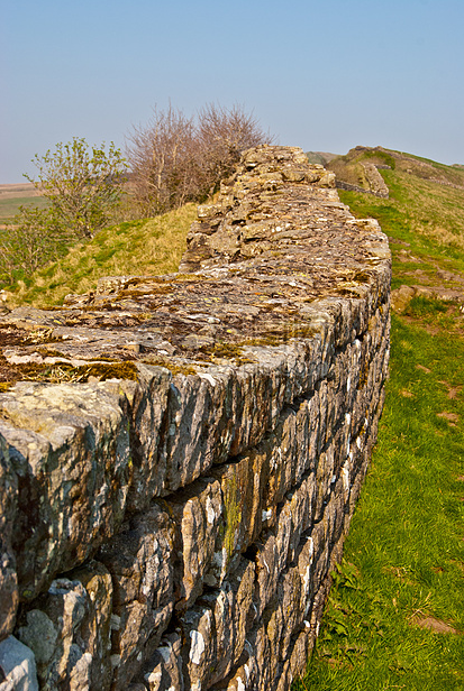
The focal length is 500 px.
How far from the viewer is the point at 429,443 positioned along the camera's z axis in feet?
21.3

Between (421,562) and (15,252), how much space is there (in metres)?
27.8

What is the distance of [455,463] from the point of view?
6.13 meters

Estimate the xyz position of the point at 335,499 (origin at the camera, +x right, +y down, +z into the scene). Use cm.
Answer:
(86, 128, 416)

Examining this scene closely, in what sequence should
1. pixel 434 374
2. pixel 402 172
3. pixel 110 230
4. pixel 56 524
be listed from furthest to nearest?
pixel 402 172, pixel 110 230, pixel 434 374, pixel 56 524

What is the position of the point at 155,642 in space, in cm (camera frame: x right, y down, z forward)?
(-25, 96, 162)

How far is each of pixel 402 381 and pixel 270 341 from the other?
19.7ft

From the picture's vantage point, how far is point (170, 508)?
1.68 m

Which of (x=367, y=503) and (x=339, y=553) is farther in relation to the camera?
(x=367, y=503)

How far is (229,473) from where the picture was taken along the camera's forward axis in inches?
81.0

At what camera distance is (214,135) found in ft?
103

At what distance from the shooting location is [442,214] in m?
25.9

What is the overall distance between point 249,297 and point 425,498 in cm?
331

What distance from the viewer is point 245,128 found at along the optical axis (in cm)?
3180

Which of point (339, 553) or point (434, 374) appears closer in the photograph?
point (339, 553)

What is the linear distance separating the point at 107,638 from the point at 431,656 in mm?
3309

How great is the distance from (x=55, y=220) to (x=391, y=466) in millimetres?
21160

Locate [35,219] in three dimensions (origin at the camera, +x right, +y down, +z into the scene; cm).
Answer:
(-1039, -668, 2652)

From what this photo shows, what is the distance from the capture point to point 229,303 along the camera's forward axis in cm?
347

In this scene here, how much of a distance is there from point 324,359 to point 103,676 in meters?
2.22

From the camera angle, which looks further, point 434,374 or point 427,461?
point 434,374

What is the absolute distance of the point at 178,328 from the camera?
267 centimetres

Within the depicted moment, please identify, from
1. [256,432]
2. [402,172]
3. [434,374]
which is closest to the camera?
[256,432]
